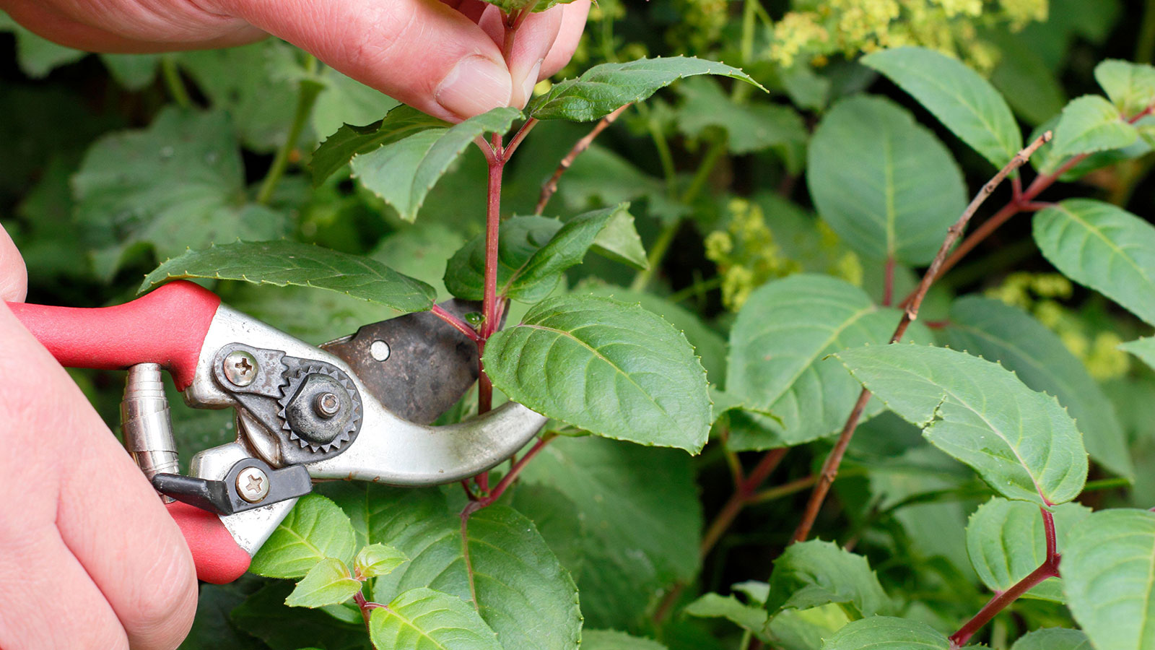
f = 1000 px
The estimated depth of the toothed gear from the camera is 22.3cm.
The true width of the silver metal body is 4.9cm.
The metal blade is roughly 2.6cm across.
The true width of the toothed gear is 2.0cm.
Seen from the camera, the metal blade lies at a depth of 24.4cm.
As the crow flies, the metal blade at column 413, row 361 to the plant stem at column 901, row 328 is 12.6cm.
Relative to the camera, the plant stem at column 901, row 328 sits at a depth of 26.1cm.
The range from the camera to the silver metal body is 23.0cm.
